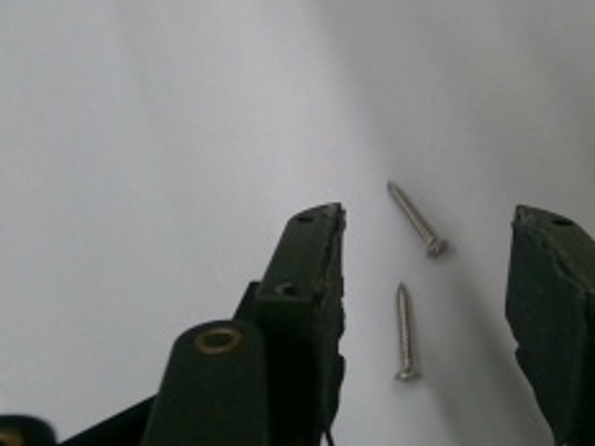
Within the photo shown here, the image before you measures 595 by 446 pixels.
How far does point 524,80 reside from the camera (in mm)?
154

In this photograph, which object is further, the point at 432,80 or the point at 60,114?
the point at 60,114

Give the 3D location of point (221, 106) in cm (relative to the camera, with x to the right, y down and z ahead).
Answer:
(-2.3, -3.6, 17.7)

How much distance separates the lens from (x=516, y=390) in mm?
130

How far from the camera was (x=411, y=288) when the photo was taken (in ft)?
0.47

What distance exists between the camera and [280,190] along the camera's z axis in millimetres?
163

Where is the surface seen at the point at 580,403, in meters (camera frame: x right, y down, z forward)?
(0.037, 0.023, 0.068)

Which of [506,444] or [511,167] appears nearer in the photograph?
[506,444]

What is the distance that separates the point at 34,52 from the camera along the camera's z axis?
0.20 m

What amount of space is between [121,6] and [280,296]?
165 millimetres

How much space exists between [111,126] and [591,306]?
0.16 meters

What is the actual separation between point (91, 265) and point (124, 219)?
1.6 centimetres

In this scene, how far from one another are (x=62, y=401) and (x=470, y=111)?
138mm

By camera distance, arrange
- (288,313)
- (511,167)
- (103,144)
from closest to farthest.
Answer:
1. (288,313)
2. (511,167)
3. (103,144)

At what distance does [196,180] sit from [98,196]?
1.22 inches

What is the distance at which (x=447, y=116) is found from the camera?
0.16 m

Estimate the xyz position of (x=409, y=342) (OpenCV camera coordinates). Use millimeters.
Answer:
(29, 30, 140)

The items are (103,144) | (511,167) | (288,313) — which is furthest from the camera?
(103,144)

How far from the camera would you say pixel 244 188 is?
166 millimetres

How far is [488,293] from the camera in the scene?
139 millimetres

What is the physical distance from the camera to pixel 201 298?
6.28 inches

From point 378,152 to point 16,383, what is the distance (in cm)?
11.9
